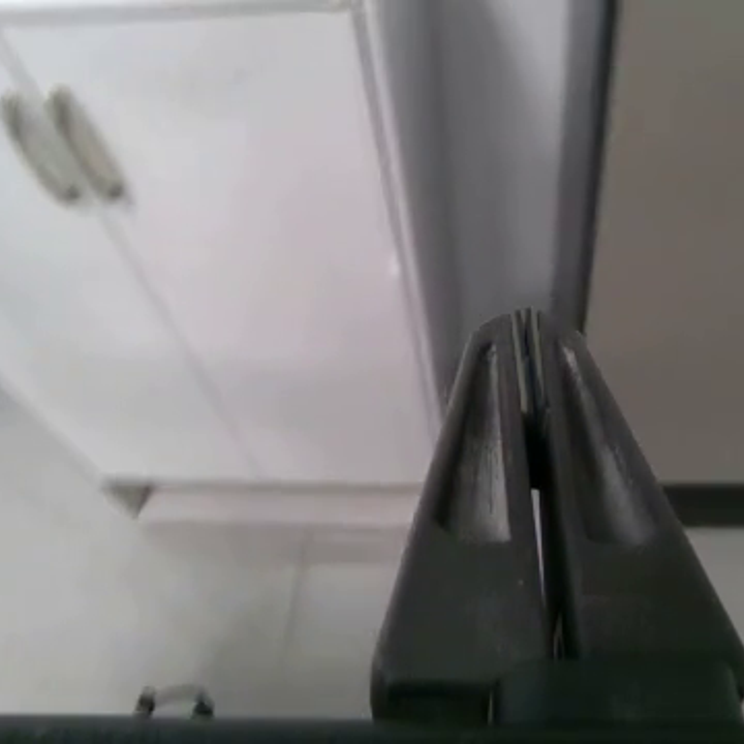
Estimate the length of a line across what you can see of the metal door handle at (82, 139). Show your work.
True size: about 11.6 cm
Edges: (52, 91), (119, 198)
Apparent size = sqrt((119 - 52)^2 + (198 - 91)^2) = 126 px
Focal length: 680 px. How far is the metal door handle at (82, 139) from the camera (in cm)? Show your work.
Depth = focal length * true size / apparent size = 680 * 11.6 / 126 = 62.6 cm
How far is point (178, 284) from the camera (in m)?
0.804
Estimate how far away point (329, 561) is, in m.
1.088
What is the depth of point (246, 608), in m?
1.055
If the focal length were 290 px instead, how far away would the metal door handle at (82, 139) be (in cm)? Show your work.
Depth = focal length * true size / apparent size = 290 * 11.6 / 126 = 26.7 cm
